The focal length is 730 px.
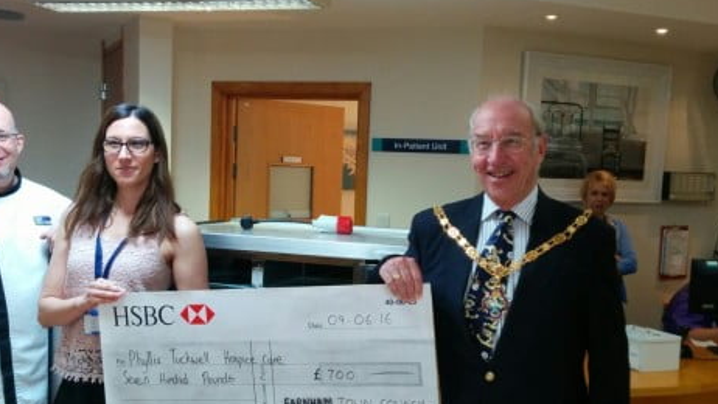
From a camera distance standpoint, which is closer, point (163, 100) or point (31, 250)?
point (31, 250)

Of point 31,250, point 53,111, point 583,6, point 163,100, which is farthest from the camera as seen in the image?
point 53,111

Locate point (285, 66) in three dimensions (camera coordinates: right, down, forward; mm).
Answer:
(-473, -867, 4709)

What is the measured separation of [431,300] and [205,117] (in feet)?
11.9

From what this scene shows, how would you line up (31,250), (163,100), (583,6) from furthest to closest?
(163,100), (583,6), (31,250)

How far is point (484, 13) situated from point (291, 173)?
2.09 meters

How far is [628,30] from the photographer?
436cm

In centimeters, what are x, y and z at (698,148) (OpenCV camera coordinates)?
(236, -37, 516)

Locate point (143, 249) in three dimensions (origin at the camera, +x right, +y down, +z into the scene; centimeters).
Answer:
(-50, 11, 170)

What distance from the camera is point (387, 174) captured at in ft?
15.0

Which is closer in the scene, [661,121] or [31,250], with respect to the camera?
[31,250]

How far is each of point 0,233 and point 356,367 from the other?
40.1 inches

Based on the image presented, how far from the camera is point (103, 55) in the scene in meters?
5.46

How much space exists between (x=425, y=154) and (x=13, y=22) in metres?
2.83

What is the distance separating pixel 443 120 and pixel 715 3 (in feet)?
5.27

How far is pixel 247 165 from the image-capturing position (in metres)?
5.12

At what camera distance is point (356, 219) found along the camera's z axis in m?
4.67

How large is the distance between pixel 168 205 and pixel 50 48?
13.5ft

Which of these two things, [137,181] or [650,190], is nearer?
[137,181]

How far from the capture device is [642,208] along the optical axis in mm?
4974

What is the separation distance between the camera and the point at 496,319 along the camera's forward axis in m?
1.47

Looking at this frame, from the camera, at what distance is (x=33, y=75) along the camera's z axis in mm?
5279

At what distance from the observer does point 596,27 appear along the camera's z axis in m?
4.31
